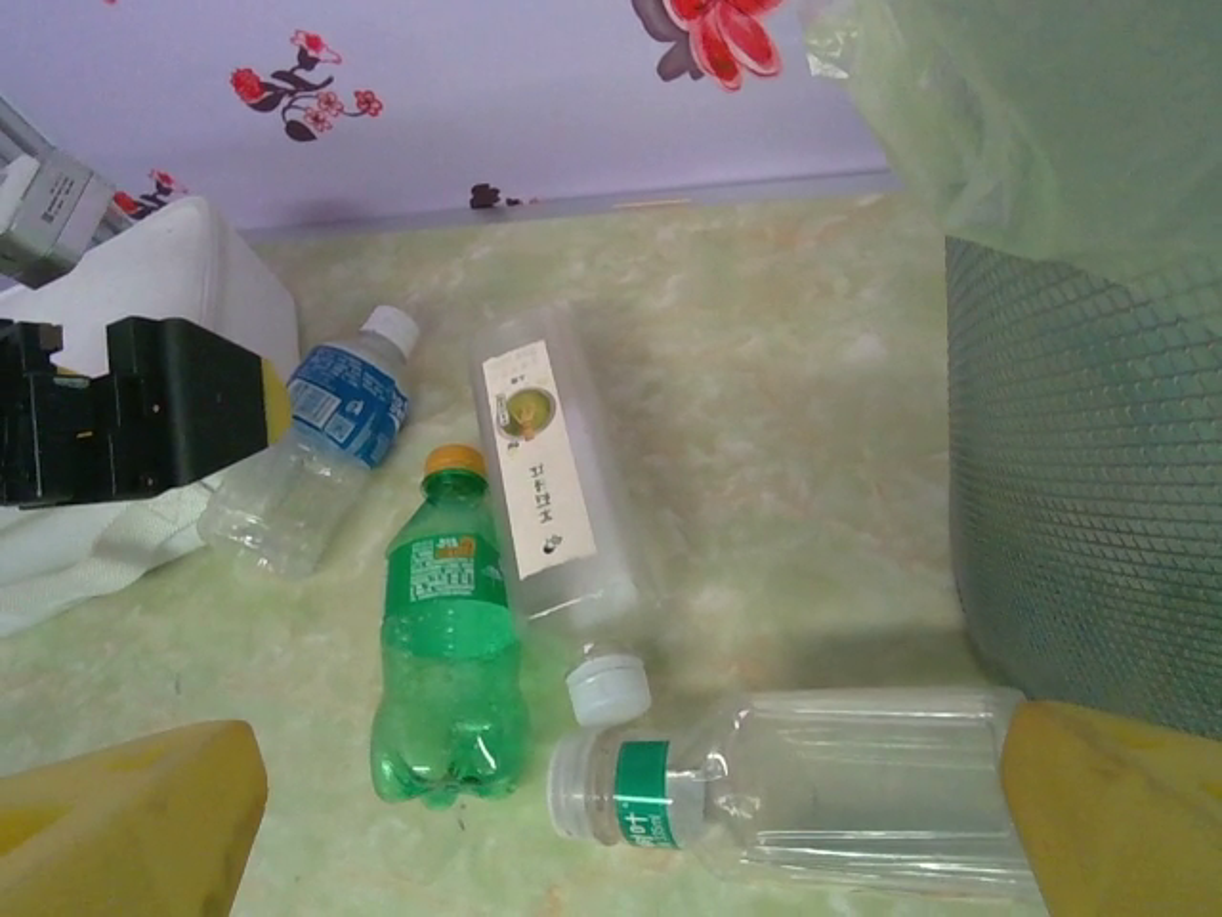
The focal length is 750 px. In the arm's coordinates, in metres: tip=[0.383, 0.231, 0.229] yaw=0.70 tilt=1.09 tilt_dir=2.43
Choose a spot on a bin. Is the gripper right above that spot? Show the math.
Bin: pixel (1087, 497)
Going straight down, the gripper lands at: (804, 895)
Offset right in the image ≈ 0.077 m
Offset up in the image ≈ 0.051 m
Image right, in the arm's axes = (cos(yaw), sin(yaw)) = (cos(0.70), sin(0.70)) = (0.765, 0.644)
Image up, in the arm's axes = (-sin(yaw), cos(yaw)) = (-0.644, 0.765)
Move = offset right × image right + offset up × image up = 0.077 × (0.765, 0.644) + 0.051 × (-0.644, 0.765) = (0.026, 0.089) m
Target = tip + move = (0.383, 0.231) + (0.026, 0.089) = (0.409, 0.320) m
Length of the move = √(0.026² + 0.089²) = 0.093 m
Lined up (within 0.02 m)? 0.093 ≥ 0.02, so no
